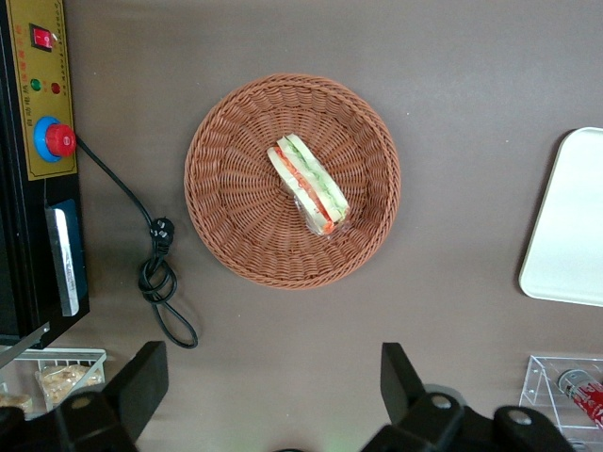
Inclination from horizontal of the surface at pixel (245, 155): 6°
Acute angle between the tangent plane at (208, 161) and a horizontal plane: 58°
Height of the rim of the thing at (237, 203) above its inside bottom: 45 mm
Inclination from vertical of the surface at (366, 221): 31°
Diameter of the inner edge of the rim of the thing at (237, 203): 274 mm
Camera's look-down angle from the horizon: 76°
